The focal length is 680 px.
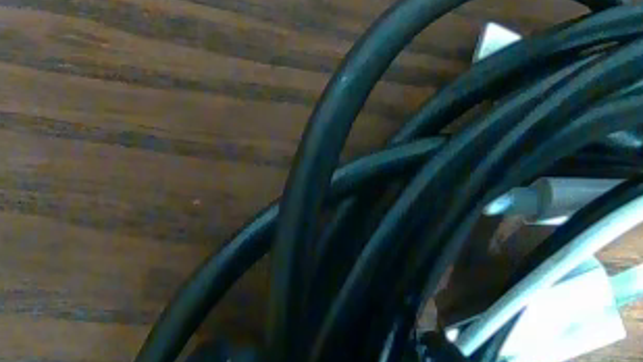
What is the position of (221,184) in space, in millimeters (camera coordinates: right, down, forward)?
(-14, 0, 93)

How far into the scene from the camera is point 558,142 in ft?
0.286

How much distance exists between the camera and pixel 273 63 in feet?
0.301

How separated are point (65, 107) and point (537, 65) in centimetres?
6.2

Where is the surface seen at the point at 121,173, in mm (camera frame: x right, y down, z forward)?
(-26, -1, 89)

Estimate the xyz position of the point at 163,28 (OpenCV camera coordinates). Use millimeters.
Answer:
(-21, -20, 86)

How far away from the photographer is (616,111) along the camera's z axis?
8.8 cm

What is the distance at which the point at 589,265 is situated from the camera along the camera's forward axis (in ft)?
0.335

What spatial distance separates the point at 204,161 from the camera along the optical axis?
92 mm

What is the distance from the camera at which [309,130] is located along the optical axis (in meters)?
0.090

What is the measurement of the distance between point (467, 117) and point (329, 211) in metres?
0.024

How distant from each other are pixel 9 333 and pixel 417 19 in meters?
0.069

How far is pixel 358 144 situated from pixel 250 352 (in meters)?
0.032

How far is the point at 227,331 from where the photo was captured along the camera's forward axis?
9.7 cm

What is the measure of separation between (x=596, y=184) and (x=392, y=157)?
0.097 feet

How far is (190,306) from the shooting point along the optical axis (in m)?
0.092

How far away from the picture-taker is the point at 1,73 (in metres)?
0.082

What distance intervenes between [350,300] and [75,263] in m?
0.036
